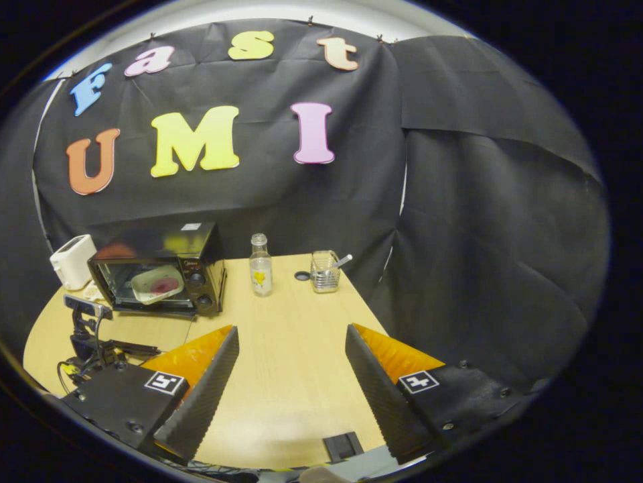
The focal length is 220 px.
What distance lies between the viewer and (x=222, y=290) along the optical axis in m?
0.494

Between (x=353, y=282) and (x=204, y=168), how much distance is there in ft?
2.947

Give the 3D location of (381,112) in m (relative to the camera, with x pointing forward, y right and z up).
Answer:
(0.762, 0.297, 0.645)

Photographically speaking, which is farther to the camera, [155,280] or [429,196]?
[429,196]

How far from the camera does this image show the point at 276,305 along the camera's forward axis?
1.704 ft

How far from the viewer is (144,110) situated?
455 millimetres

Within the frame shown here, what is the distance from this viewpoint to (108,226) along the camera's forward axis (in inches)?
19.81

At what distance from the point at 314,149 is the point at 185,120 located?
52.0 cm

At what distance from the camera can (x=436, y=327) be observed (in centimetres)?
72.6

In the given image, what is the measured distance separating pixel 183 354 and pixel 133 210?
852 mm

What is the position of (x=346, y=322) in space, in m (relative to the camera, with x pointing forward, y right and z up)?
(0.484, 0.067, -0.220)

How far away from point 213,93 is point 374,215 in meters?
0.901

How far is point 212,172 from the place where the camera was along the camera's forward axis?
66.9cm

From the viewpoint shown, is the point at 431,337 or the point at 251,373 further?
the point at 431,337

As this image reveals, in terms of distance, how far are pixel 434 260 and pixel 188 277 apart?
83.4 centimetres

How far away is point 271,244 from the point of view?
0.847 m

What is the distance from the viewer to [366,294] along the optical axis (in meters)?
1.132

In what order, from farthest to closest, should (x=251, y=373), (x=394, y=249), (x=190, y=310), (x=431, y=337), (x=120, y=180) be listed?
(x=394, y=249) → (x=431, y=337) → (x=120, y=180) → (x=190, y=310) → (x=251, y=373)

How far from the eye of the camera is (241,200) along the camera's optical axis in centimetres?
74.4

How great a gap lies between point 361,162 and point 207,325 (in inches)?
33.48

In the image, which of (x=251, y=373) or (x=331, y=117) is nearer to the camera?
(x=251, y=373)

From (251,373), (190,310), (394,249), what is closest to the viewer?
(251,373)

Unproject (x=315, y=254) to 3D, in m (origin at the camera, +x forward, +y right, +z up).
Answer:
(0.631, -0.018, -0.044)
